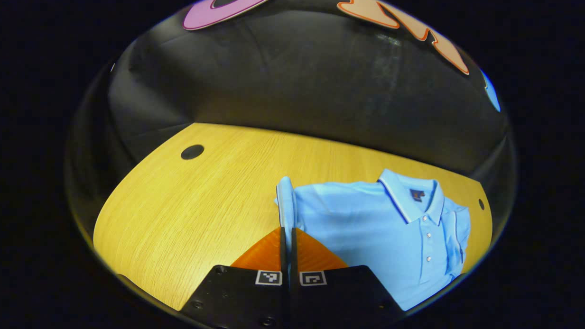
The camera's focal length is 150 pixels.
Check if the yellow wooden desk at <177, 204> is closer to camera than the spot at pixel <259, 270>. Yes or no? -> no
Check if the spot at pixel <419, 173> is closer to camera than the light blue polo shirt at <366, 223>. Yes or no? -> no
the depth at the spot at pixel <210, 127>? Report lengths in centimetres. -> Maybe 34.3 cm.
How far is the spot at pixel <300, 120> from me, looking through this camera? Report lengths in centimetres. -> The camera is 29.7 cm from the spot at pixel <300, 120>.
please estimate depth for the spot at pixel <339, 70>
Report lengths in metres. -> That's 0.200 m.
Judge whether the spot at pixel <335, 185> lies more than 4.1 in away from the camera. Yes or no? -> yes
